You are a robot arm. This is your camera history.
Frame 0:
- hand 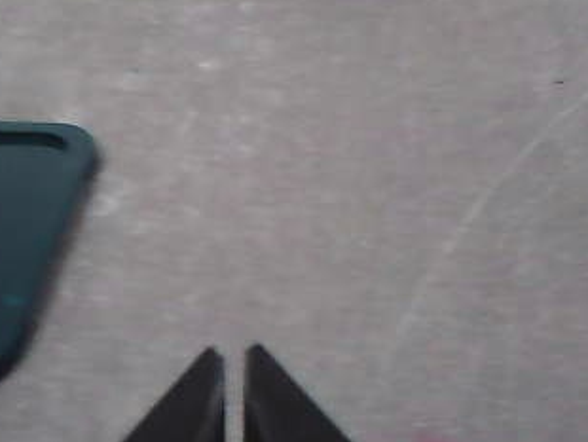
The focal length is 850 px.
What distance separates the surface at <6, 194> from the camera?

0.354 m

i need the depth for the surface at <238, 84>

0.446 m

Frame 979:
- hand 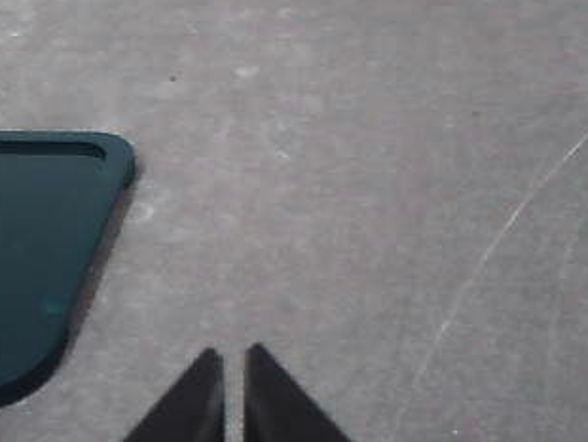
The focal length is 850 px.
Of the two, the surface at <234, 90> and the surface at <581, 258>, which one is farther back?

the surface at <234, 90>

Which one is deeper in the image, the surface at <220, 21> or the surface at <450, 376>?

the surface at <220, 21>

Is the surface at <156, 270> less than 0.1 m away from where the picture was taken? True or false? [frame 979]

false

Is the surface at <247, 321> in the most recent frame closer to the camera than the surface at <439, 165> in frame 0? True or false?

true

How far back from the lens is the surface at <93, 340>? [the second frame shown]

0.299 m

